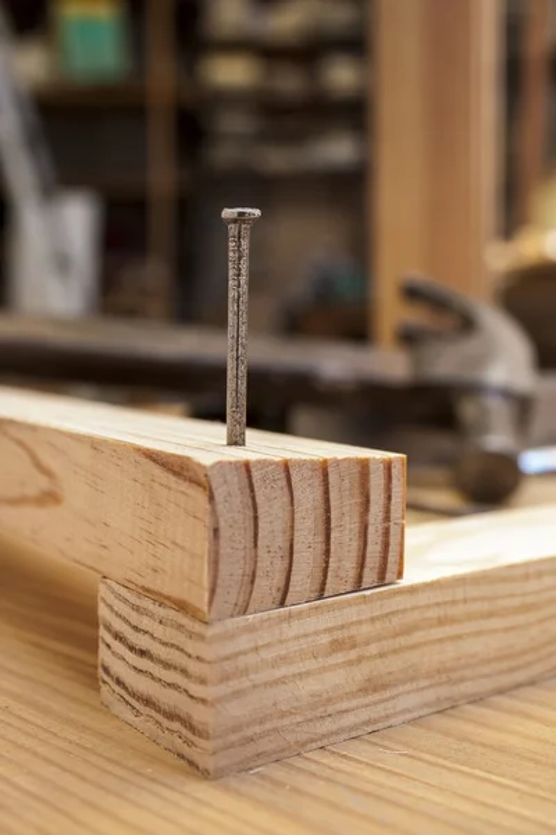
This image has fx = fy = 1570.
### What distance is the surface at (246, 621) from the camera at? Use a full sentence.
The picture puts the surface at (246, 621) at a depth of 62.5 cm.

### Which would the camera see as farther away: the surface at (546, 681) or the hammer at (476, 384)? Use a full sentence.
Of the surface at (546, 681) and the hammer at (476, 384), the more distant from the viewpoint is the hammer at (476, 384).

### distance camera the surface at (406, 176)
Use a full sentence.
The camera sees the surface at (406, 176) at a depth of 110.1 cm.

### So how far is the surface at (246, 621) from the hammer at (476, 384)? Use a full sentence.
The 3D distance between the surface at (246, 621) and the hammer at (476, 384) comes to 24.9 cm.

